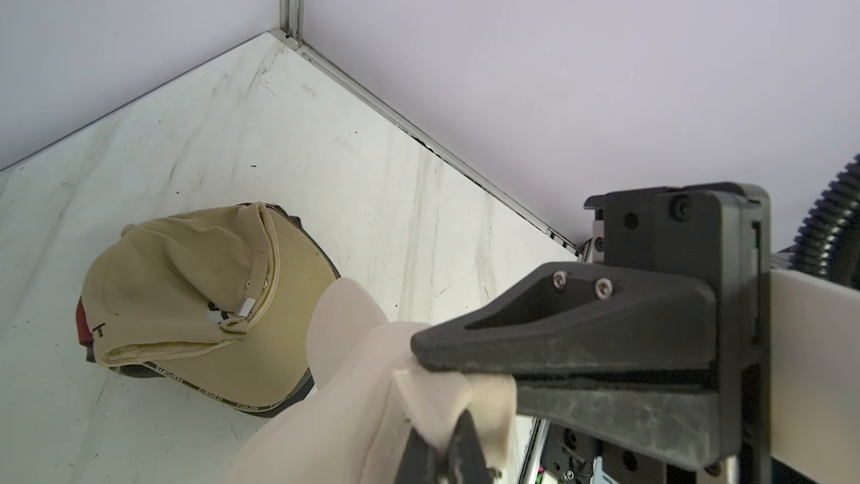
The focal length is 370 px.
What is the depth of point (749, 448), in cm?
11.1
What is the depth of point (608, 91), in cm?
55.9
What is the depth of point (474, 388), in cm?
9.6
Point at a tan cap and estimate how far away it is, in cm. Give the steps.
Pixel: (205, 289)
Opposite edges: (180, 379), (235, 206)
Size in the image = √((235 - 180)² + (379 - 206)²) = 182 px
Real size ≈ 18.2 cm
Depth = focal length × real size / size in the image = 370 × 18.2 / 182 = 37.0 cm
